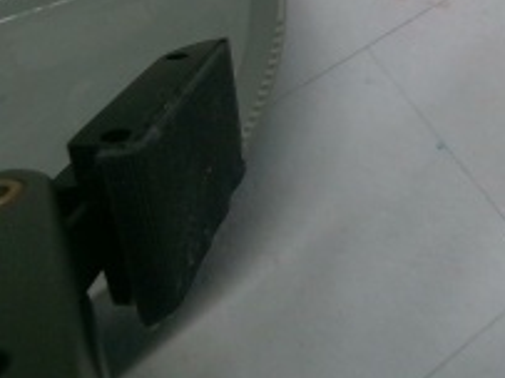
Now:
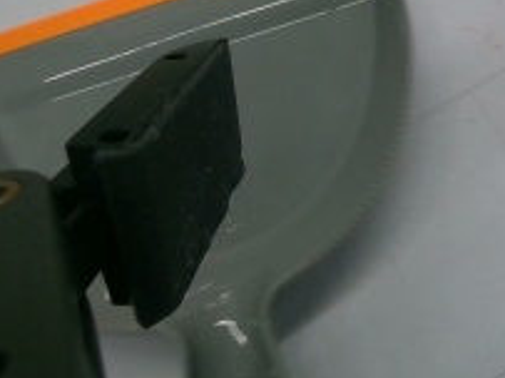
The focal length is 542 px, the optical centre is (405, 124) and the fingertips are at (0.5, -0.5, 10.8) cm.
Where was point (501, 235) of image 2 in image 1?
[409, 215]
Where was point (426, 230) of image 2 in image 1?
[317, 214]
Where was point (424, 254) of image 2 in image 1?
[314, 245]
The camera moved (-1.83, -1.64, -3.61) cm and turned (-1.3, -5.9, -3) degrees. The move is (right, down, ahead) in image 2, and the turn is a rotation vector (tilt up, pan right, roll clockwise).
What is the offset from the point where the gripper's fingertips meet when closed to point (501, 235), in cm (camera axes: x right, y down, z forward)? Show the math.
In image 1: (409, 215)
Lens distortion: small
With the camera's turn undone = (409, 215) rotated by (1.3, 5.9, 3) degrees = (460, 204)
Disparity in x = 460 - 501 = -41 px
Pixels from centre = 460 - 405 = 55 px
Depth = (focal length * move right - pixels from centre * move ahead) / disparity = (542 * (-1.83) - 55 * (-3.61)) / (-41) = (-991.86 - (-198.55)) / (-41) = -793.31 / (-41) = 19.3 cm
Right of the camera = (x - centre x) * depth / focal length = (501 - 405) * 19.3 / 542 = 3.4 cm
Down from the camera = (y - centre y) * depth / focal length = (235 - 124) * 19.3 / 542 = 4.0 cm
Offset = (right, down, depth) - fingertips = (3.4, 4.0, 19.3) - (0.5, -0.5, 10.8) = (2.9, 4.5, 8.5) cm
Would closing now pinch that exact spot? no
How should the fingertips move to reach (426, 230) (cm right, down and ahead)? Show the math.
In image 1: (317, 214)
Lens distortion: small
With the camera's turn undone = (317, 214) rotated by (1.3, 5.9, 3) degrees = (370, 197)
Disparity in x = 370 - 426 = -56 px
Pixels from centre = 370 - 405 = -35 px
Depth = (focal length * move right - pixels from centre * move ahead) / disparity = (542 * (-1.83) - (-35) * (-3.61)) / (-56) = (-991.86 - 126.35) / (-56) = -1118.21 / (-56) = 20.0 cm
Right of the camera = (x - centre x) * depth / focal length = (426 - 405) * 20.0 / 542 = 0.8 cm
Down from the camera = (y - centre y) * depth / focal length = (230 - 124) * 20.0 / 542 = 3.9 cm
Offset = (right, down, depth) - fingertips = (0.8, 3.9, 20.0) - (0.5, -0.5, 10.8) = (0.3, 4.4, 9.2) cm
Would closing now pinch that exact spot? no
